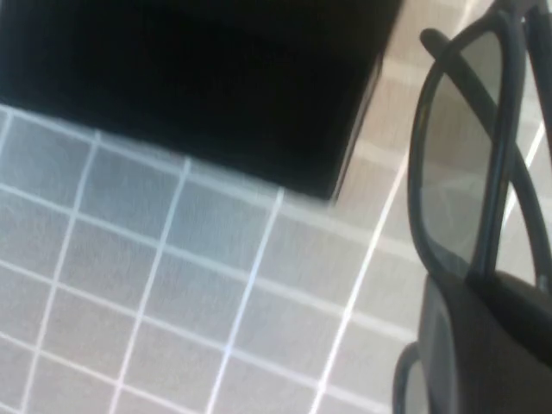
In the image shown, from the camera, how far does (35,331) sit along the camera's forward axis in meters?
0.28

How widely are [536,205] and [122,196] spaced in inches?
7.59

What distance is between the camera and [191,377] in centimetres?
26.3

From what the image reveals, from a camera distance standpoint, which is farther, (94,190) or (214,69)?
(94,190)

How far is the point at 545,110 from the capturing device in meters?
0.22

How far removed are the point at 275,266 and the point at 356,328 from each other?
48 millimetres

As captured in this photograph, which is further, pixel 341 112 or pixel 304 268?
pixel 304 268

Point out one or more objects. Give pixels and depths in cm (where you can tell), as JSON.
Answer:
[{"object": "glasses", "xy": [456, 180]}, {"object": "case", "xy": [198, 77], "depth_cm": 21.9}]

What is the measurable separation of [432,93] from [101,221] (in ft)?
0.56

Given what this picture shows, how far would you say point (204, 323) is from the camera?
259 millimetres

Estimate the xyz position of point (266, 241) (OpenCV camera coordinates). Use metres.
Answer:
(-0.001, 0.014, 0.250)

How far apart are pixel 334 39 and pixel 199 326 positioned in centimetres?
14.9

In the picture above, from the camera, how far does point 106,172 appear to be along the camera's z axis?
26.3 cm

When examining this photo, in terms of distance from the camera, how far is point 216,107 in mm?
219

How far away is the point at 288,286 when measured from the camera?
25.0 cm

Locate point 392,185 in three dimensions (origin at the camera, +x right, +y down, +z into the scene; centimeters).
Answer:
(5.7, -1.2, 23.7)

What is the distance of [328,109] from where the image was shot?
20.9 cm
